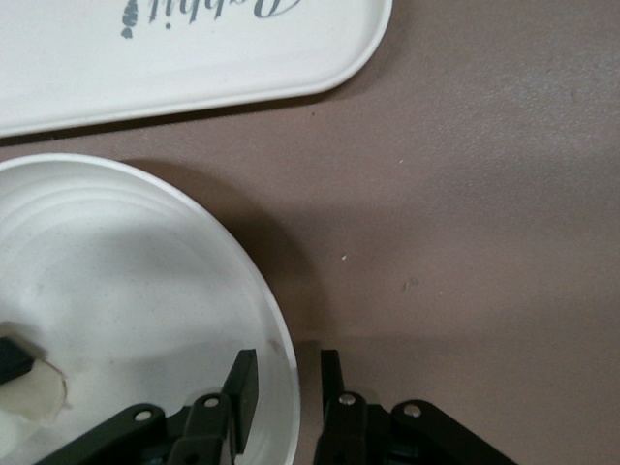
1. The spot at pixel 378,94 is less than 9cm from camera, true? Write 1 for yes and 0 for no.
0
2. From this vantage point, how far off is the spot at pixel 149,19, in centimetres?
roughly 15.9cm
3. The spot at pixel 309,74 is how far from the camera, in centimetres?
roughly 15.1cm
